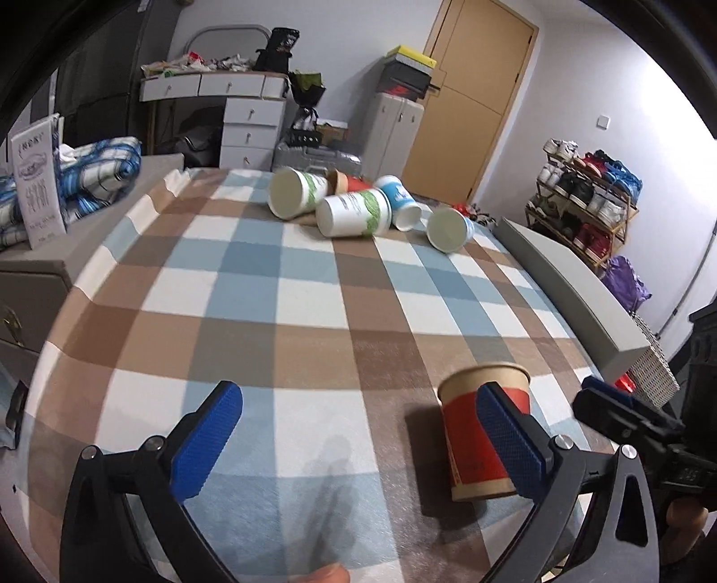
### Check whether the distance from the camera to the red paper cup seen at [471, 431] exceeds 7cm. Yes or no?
Yes.

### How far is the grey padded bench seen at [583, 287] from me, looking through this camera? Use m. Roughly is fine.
0.43m or so.

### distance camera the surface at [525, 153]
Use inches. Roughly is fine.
Close to 67in.

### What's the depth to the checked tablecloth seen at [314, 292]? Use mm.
265mm.

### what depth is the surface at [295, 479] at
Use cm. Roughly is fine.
Maybe 14cm.

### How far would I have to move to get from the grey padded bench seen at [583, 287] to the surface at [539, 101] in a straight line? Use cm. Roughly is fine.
I'd say 219cm.

